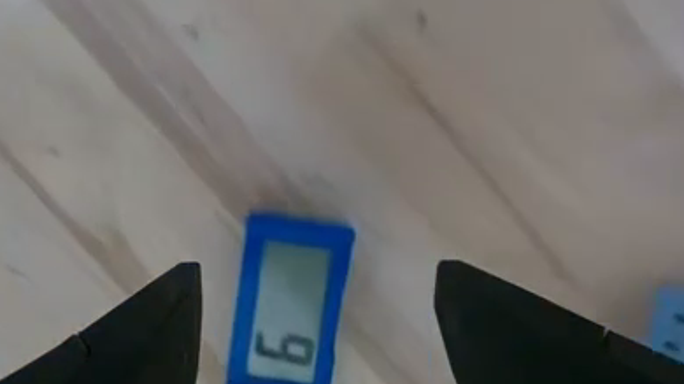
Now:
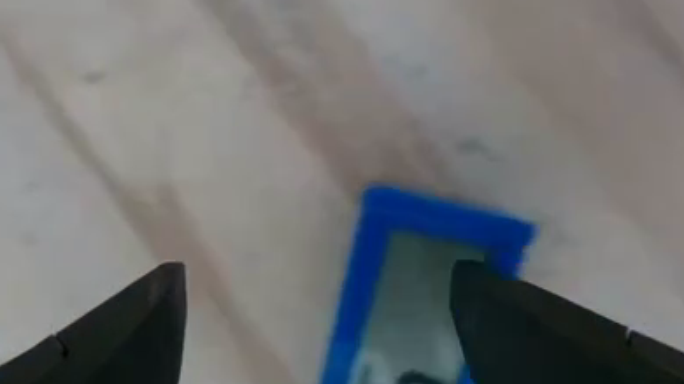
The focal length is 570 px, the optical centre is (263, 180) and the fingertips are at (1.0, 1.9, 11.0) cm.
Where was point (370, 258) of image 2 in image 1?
[255, 261]
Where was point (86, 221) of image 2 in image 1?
[56, 254]
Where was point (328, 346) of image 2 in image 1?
[233, 324]
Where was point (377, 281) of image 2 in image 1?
[260, 276]
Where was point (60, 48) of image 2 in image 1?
[27, 132]
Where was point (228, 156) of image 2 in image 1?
[154, 199]
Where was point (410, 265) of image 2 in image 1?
[280, 263]
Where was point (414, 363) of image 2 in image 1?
[290, 329]
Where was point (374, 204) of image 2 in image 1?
[254, 224]
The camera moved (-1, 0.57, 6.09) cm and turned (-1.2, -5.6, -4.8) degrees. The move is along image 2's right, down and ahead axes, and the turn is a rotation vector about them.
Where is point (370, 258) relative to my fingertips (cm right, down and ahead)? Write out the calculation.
Match in image 1: (255, 261)
Lens distortion: small
Without the rotation = (255, 261) rotated by (1.2, 5.6, 4.8) degrees = (304, 250)
Parallax in x = 304 - 370 = -66 px
Pixels from centre = 304 - 263 = 41 px
Depth = (focal length × move right - pixels from centre × move ahead) / parallax = (570 × (-1) - 41 × 6.09) / (-66) = (-570 - 249.69) / (-66) = -819.69 / (-66) = 12.4 cm
Right of the camera = (x - centre x) × depth / focal length = (370 - 263) × 12.4 / 570 = 2.3 cm
Down from the camera = (y - centre y) × depth / focal length = (258 - 180) × 12.4 / 570 = 1.7 cm
From the fingertips = (right, down, depth) - fingertips = (2.3, 1.7, 12.4) - (1.0, 1.9, 11.0) = (1.3, -0.2, 1.4) cm
Would closing now pinch that exact spot? maybe
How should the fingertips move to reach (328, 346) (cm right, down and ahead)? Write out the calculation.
Match in image 1: (233, 324)
Lens distortion: small
Without the rotation = (233, 324) rotated by (1.2, 5.6, 4.8) degrees = (277, 311)
Parallax in x = 277 - 328 = -51 px
Pixels from centre = 277 - 263 = 14 px
Depth = (focal length × move right - pixels from centre × move ahead) / parallax = (570 × (-1) - 14 × 6.09) / (-51) = (-570 - 85.26) / (-51) = -655.26 / (-51) = 12.8 cm
Right of the camera = (x - centre x) × depth / focal length = (328 - 263) × 12.8 / 570 = 1.5 cm
Down from the camera = (y - centre y) × depth / focal length = (346 - 180) × 12.8 / 570 = 3.7 cm
From the fingertips = (right, down, depth) - fingertips = (1.5, 3.7, 12.8) - (1.0, 1.9, 11.0) = (0.5, 1.8, 1.8) cm
Would closing now pinch that exact spot? no
